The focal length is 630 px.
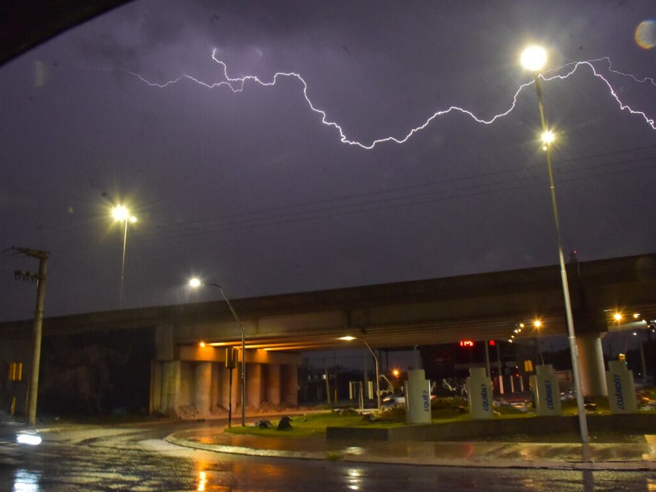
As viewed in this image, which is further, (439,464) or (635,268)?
(635,268)

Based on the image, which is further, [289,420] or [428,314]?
[428,314]

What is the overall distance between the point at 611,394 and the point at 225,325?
30.0m

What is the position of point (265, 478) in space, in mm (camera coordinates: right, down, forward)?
(-1394, 5180, 14123)

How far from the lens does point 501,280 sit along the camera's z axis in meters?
38.8

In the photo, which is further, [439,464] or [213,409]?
[213,409]

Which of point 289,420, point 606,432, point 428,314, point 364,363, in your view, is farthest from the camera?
point 364,363

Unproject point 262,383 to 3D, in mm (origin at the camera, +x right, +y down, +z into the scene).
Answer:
(-6724, 14164, 65271)

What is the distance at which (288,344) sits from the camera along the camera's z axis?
2248 inches

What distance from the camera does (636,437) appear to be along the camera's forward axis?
66.9 feet

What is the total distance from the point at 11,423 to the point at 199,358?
115 feet

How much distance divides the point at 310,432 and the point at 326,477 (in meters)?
13.5

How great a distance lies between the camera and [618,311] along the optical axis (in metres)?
40.4

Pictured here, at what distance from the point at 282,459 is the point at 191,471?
12.8 ft

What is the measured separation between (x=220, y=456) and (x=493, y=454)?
27.5ft

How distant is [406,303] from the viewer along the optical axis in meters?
42.0

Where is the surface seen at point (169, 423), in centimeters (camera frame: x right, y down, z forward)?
(-1067, 1192, 4254)

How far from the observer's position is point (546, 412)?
85.8ft

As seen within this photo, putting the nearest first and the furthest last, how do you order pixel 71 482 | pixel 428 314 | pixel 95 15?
pixel 95 15 < pixel 71 482 < pixel 428 314

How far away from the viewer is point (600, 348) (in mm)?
42133

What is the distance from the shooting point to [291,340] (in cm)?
5241

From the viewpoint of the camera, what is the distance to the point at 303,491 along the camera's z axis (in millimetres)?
12121

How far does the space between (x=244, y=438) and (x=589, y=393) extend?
2634 cm
